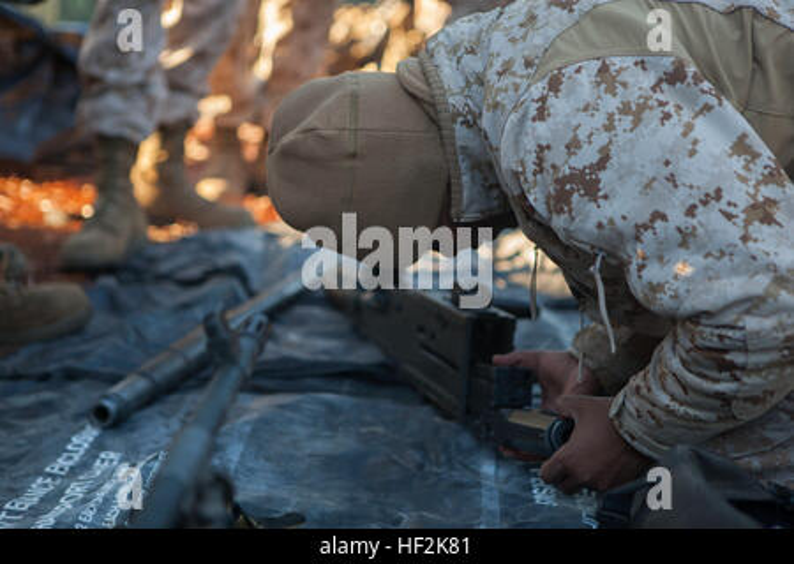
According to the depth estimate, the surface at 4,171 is 3.67 meters from the camera.
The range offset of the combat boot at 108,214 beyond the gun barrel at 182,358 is 0.84 meters.
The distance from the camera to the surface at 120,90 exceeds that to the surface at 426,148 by 1.23 meters.
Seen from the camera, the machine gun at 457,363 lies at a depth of 1.69 meters.
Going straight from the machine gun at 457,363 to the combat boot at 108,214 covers 1.25 meters.
